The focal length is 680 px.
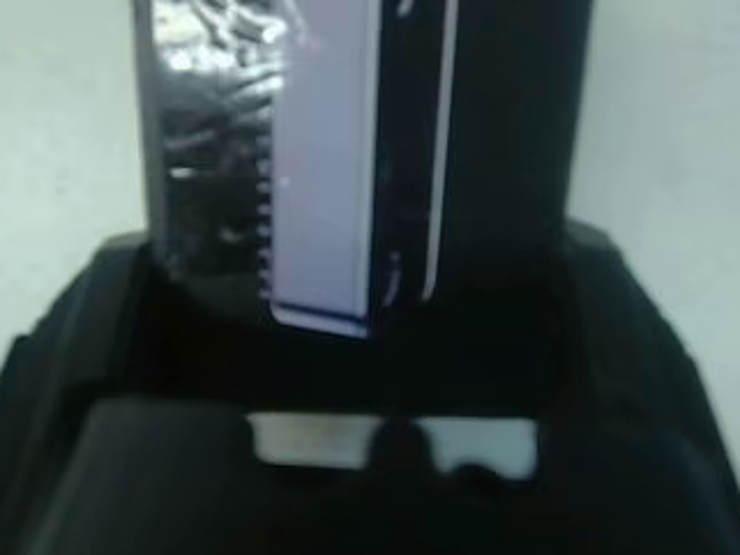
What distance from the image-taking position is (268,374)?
0.318 feet

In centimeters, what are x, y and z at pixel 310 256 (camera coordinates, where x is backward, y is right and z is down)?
(-9.2, -0.8, -0.3)

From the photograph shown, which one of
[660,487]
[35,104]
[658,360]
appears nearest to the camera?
[660,487]

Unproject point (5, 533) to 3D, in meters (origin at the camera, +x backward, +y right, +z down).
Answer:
(-0.061, -0.033, 0.023)

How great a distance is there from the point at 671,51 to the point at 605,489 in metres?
0.131

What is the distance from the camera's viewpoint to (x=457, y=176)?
90mm

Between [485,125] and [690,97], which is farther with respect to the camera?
[690,97]

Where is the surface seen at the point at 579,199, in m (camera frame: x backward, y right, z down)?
(-0.146, 0.044, -0.017)

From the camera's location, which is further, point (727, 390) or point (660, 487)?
point (727, 390)

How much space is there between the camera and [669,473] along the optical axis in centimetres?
5.6

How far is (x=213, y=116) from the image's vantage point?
86 millimetres

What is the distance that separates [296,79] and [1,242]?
7.1cm

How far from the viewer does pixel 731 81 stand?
15.8 centimetres

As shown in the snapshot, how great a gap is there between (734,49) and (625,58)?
0.093 ft

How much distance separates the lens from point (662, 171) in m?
0.151

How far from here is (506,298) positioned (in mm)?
97

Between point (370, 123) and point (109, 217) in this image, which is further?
point (109, 217)

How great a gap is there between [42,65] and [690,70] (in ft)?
0.449

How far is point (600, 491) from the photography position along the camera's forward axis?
0.178 ft

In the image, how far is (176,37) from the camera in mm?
83

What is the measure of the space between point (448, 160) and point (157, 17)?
0.132 ft

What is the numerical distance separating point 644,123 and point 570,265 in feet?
0.237

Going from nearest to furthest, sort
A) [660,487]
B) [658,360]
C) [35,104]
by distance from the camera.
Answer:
[660,487] < [658,360] < [35,104]
